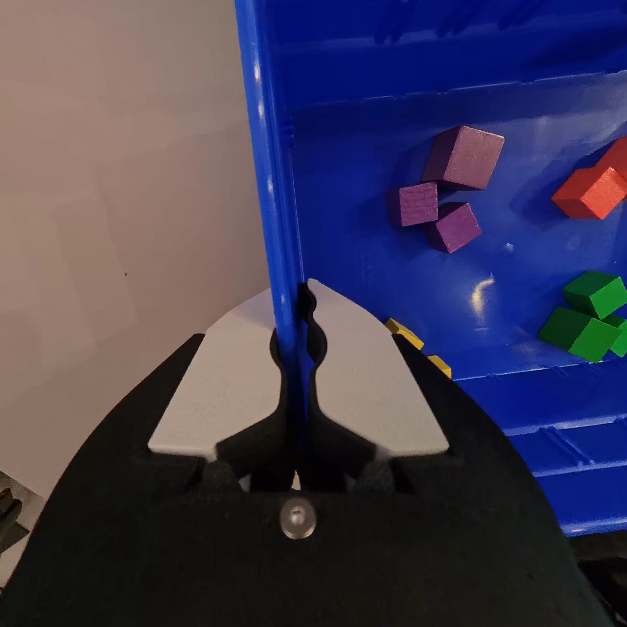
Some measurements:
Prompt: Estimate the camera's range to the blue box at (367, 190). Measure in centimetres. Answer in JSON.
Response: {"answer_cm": 17.0}

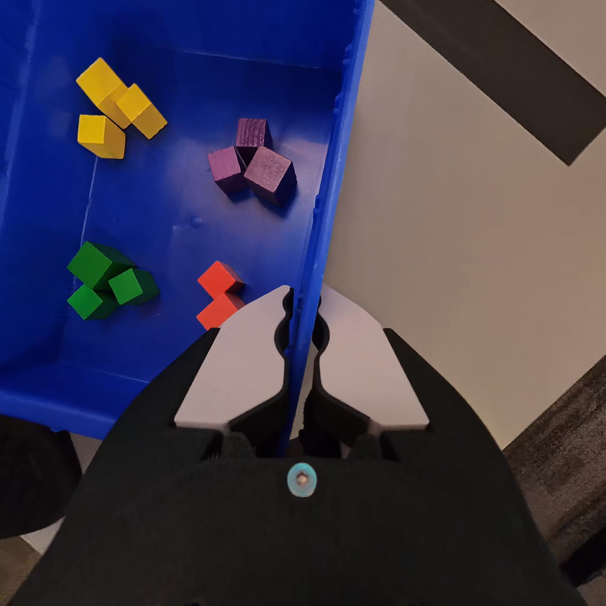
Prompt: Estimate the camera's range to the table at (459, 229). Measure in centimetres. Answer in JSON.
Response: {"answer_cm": 19.4}

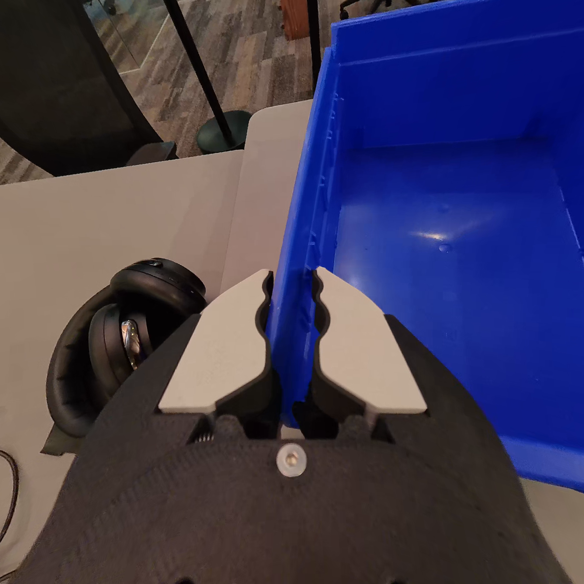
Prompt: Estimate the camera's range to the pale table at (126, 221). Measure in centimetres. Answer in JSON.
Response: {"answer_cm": 37.0}

